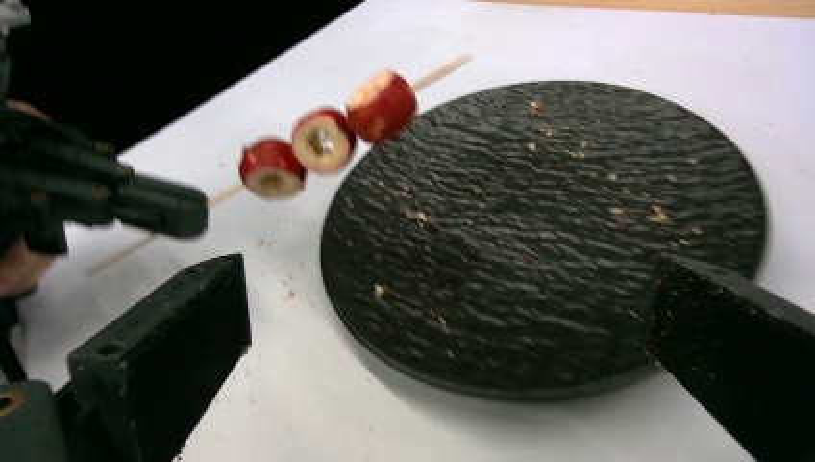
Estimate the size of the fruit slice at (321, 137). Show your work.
Actual size ~ 2.7 cm
Opposite edges: (301, 117), (346, 162)
Size in pixels = sqrt((346 - 301)**2 + (162 - 117)**2) = 64 px
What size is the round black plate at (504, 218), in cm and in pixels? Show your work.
Actual size ~ 19.7 cm
Opposite edges: (323, 239), (764, 239)
Size in pixels = 764 - 323 = 441 px
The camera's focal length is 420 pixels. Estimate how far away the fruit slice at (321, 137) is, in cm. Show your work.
Distance from the camera = focal length * actual size / size in pixels = 420 * 2.7 / 64 = 17.7 cm
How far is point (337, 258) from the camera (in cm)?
22.2
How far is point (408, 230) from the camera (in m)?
0.234
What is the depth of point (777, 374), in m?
0.064
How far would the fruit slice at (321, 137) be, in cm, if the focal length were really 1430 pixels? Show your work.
Distance from the camera = focal length * actual size / size in pixels = 1430 * 2.7 / 64 = 60.3 cm
